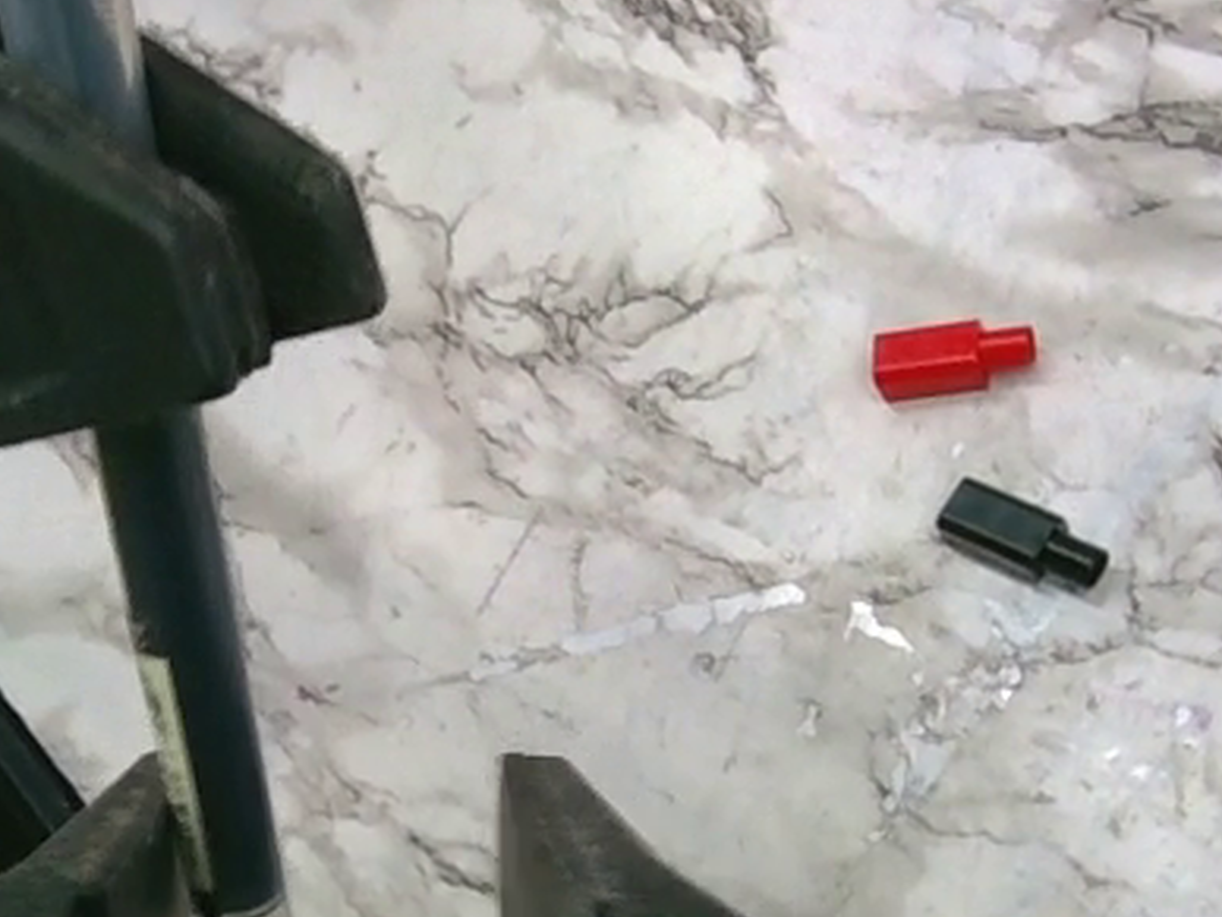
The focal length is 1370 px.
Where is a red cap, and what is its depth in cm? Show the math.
Location: (930, 360)
Endpoints: (872, 369), (1034, 347)
Span in the image = √((1034 − 872)² + (369 − 347)²) = 163 px
Actual span ≈ 3.4 cm
Distance = focal length × actual span ÷ span in the image = 1370 × 3.4 ÷ 163 = 28.6 cm
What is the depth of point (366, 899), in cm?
35.6
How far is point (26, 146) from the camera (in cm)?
9.7
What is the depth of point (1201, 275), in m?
0.290
